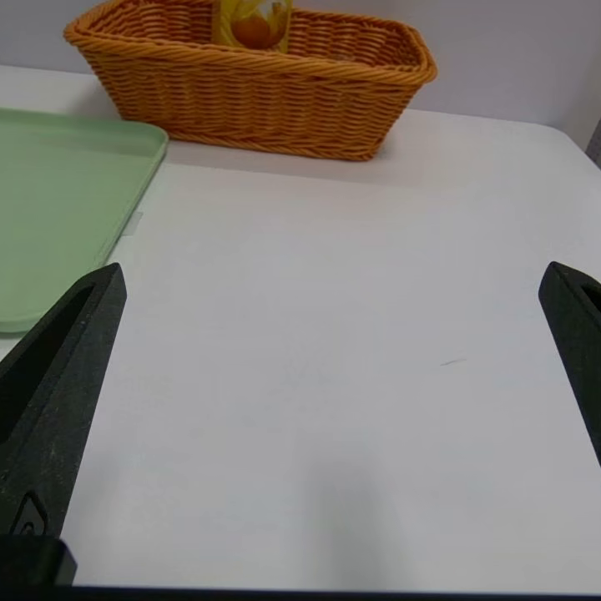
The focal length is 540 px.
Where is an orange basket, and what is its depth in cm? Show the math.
Location: (310, 101)
Opposite edges: (86, 59), (413, 94)
Size in the image = sqrt((413 - 86)^2 + (94 - 59)^2) = 329 px
Physical size: about 25.3 cm
Distance from the camera = focal length * physical size / size in the image = 540 * 25.3 / 329 = 41.5 cm
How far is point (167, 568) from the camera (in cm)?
19.1
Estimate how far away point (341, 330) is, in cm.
29.9
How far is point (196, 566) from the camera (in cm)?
19.2
